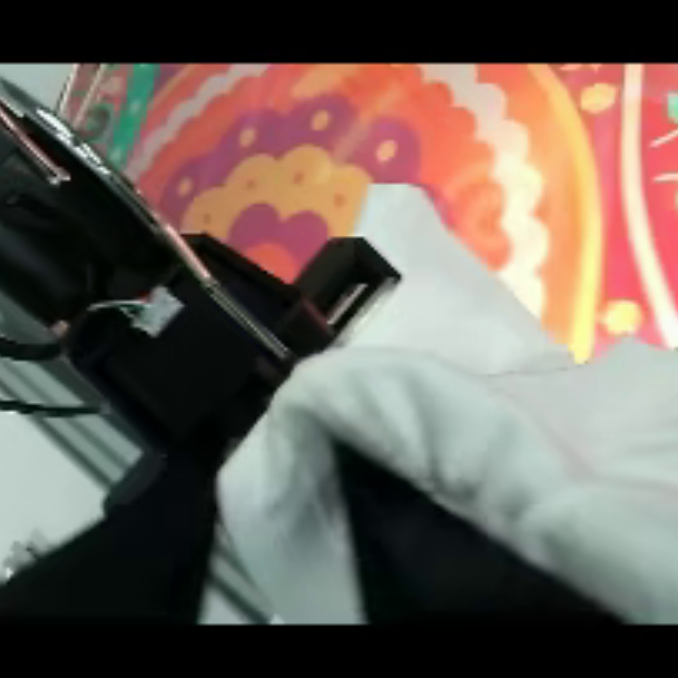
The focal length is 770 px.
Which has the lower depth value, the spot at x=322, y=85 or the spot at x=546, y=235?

I'd say the spot at x=546, y=235.

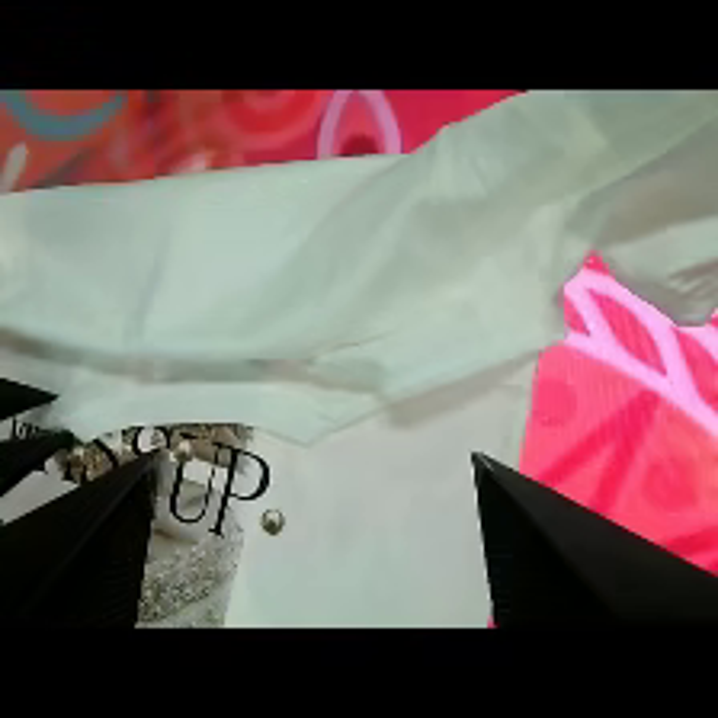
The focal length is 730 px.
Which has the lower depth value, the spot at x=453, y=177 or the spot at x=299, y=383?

I'd say the spot at x=453, y=177.

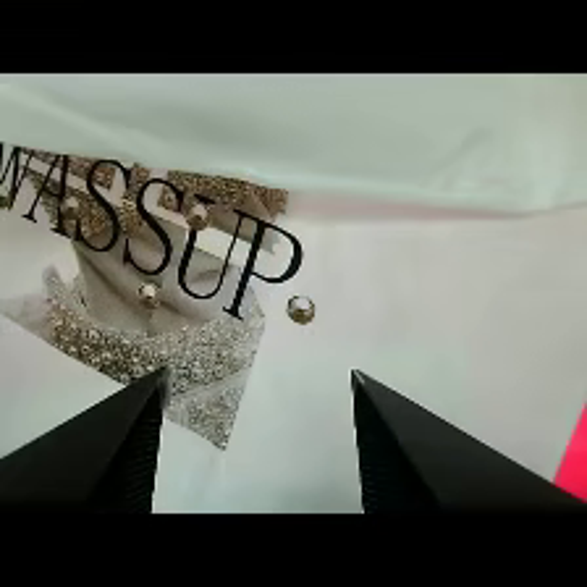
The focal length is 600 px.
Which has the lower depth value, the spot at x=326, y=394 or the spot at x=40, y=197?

I'd say the spot at x=326, y=394.

